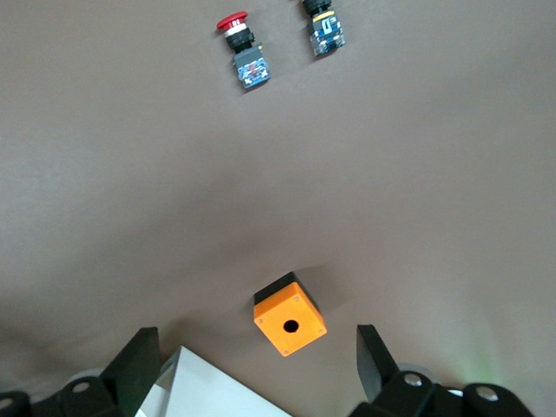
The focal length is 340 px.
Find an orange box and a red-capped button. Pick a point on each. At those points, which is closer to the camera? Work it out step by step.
Orange box: at (288, 317), depth ≈ 45.3 cm
Red-capped button: at (234, 19), depth ≈ 36.4 cm
Comparison: 36.4 < 45.3
Answer: red-capped button
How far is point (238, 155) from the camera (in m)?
0.44
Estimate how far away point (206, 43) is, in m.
0.40
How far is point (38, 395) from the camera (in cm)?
52.6
